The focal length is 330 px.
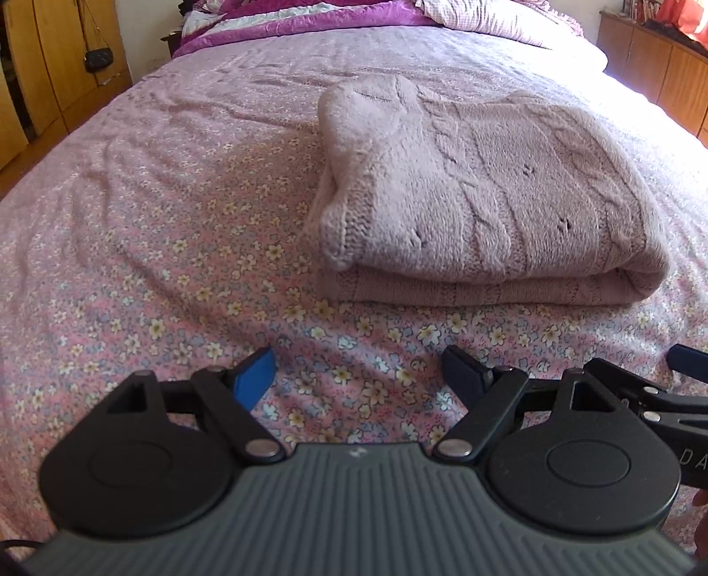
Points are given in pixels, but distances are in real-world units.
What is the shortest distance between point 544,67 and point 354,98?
78.7cm

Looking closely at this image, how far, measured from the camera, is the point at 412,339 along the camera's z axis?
154 mm

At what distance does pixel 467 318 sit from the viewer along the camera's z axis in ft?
0.531

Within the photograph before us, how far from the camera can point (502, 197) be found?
14.6 centimetres

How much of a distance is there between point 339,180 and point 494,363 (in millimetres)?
114

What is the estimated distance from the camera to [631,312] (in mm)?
162

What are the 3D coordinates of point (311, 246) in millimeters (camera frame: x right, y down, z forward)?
(-17, -9, 116)

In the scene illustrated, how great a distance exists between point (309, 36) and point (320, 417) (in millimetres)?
1103

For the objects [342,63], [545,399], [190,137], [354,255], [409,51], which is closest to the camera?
[545,399]

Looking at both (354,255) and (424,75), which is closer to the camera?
(354,255)

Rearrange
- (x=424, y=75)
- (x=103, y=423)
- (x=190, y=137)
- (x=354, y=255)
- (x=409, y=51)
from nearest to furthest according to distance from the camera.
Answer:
(x=103, y=423), (x=354, y=255), (x=190, y=137), (x=424, y=75), (x=409, y=51)

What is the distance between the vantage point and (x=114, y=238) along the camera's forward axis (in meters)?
0.191

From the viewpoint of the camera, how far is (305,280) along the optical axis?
170 mm

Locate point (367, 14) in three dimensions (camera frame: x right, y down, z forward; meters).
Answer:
(0.032, -0.912, 0.902)

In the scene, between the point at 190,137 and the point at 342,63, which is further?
the point at 342,63

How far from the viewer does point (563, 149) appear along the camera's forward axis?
0.535ft

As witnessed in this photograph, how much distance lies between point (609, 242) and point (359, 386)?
14.2cm

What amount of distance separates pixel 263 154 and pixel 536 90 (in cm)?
45.3

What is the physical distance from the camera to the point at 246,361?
114 mm

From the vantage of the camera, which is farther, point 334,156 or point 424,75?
point 424,75

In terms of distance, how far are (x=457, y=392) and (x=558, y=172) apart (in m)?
0.135

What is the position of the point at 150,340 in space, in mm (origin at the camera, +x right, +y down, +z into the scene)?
(-108, 36, 143)

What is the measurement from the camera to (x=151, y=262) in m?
0.174
